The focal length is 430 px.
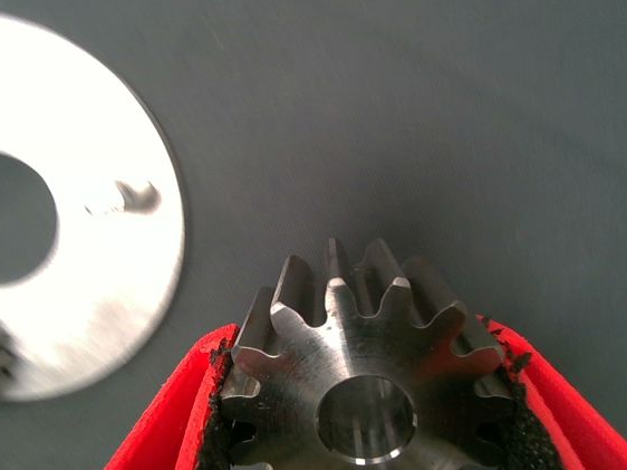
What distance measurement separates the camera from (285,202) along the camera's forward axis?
0.524 feet

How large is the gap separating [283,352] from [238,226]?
0.096 metres

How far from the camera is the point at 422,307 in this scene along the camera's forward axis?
7.4 centimetres

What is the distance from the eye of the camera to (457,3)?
149mm

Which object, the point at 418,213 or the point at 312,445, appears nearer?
the point at 312,445

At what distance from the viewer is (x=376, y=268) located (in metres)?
0.083

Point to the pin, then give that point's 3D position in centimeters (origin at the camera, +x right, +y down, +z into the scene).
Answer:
(136, 195), at (-6.3, -1.4, 15.2)

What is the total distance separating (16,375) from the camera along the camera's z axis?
6.38 inches

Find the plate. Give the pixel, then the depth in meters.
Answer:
[103, 298], 0.158 meters

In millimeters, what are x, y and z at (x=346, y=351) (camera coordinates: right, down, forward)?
(5, 19, 70)

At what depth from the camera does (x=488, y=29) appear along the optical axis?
0.150m

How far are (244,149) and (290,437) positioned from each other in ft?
0.354

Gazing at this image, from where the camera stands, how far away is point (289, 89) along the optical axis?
15.3cm

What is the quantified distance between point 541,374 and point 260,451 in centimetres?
5.0

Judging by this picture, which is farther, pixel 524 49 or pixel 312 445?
pixel 524 49

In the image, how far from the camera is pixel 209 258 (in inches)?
6.36

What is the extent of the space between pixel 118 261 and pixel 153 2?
0.092 m

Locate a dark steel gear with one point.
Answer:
[364, 391]

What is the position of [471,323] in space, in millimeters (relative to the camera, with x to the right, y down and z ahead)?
(29, 16, 77)
